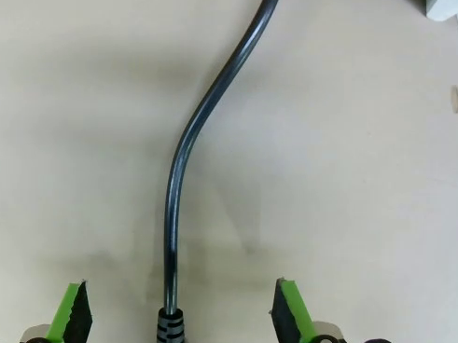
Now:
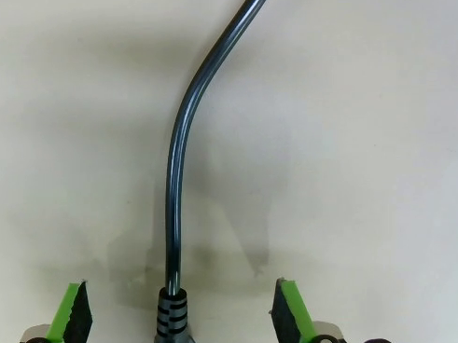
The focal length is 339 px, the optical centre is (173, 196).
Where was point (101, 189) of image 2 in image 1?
[107, 197]
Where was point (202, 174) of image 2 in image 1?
[201, 186]
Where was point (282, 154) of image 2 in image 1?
[275, 169]
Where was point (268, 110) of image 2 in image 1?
[263, 128]
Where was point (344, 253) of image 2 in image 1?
[334, 266]
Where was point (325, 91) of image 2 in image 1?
[317, 112]
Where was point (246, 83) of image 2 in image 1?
[243, 103]
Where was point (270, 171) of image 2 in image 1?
[263, 186]
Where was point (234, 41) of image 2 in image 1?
[233, 64]
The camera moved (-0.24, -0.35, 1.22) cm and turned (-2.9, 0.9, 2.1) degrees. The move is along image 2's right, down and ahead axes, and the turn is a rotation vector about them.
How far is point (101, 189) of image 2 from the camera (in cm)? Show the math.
Match in image 1: (107, 197)
Lens distortion: small
Without the rotation = (107, 197) rotated by (2.9, -0.9, -2.1) degrees = (101, 182)
Shift in y = 182 − 189 = -7 px, too small to triangulate
Estimated depth ≈ 14.7 cm
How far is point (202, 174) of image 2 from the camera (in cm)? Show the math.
Match in image 1: (201, 186)
Lens distortion: small
Without the rotation = (201, 186) rotated by (2.9, -0.9, -2.1) degrees = (195, 168)
Shift in x = 195 − 202 = -7 px, too small to triangulate
Estimated depth ≈ 14.5 cm
